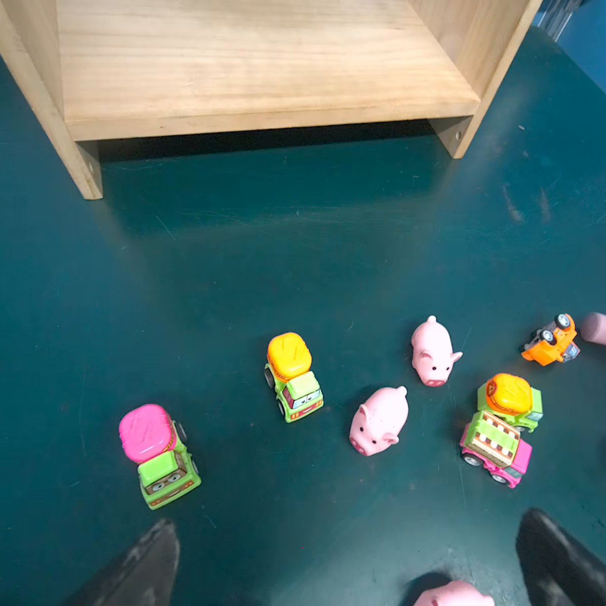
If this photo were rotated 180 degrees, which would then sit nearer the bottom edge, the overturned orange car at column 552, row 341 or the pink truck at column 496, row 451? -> The overturned orange car.
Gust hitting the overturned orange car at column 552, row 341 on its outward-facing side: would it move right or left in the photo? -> Left.
